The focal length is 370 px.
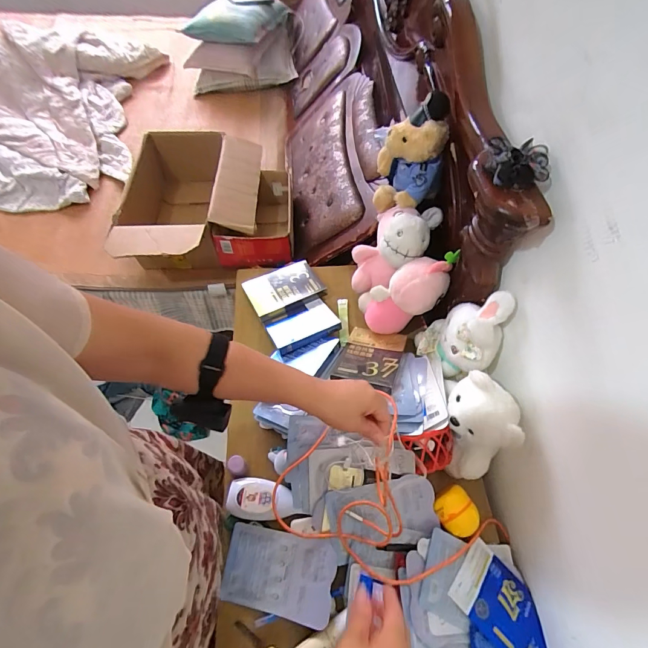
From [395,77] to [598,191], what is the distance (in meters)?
1.11

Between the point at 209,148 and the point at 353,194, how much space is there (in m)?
0.55

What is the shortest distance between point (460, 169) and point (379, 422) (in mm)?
587

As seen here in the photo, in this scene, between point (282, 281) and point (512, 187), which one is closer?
point (512, 187)

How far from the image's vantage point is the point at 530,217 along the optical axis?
0.50 m

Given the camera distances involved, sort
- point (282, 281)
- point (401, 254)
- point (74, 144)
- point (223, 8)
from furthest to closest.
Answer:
point (223, 8) → point (74, 144) → point (282, 281) → point (401, 254)

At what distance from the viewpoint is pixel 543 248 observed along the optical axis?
59.6cm

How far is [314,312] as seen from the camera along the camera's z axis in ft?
2.90

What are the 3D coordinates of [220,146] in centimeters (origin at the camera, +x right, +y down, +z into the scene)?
(-33.6, -57.5, 118.8)

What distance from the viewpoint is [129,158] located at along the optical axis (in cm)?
135.0

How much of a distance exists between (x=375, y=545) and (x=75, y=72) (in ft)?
6.46

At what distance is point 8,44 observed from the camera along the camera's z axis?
1.44 meters

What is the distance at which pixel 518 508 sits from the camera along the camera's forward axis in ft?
2.12

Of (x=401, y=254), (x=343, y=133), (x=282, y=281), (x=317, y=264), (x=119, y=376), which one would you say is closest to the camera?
(x=119, y=376)

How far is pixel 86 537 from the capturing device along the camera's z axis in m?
0.22

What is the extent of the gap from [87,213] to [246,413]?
3.169 feet

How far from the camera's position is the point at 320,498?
0.65 meters

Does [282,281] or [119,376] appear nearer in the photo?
[119,376]

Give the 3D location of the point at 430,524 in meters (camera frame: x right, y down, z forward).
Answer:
(0.186, 0.349, 0.638)

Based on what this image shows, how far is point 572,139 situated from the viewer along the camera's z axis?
50.1 cm

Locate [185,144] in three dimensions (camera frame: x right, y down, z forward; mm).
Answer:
(-457, -591, 1208)

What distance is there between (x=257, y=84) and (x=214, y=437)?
1.46 metres

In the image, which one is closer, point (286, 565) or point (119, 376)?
point (119, 376)
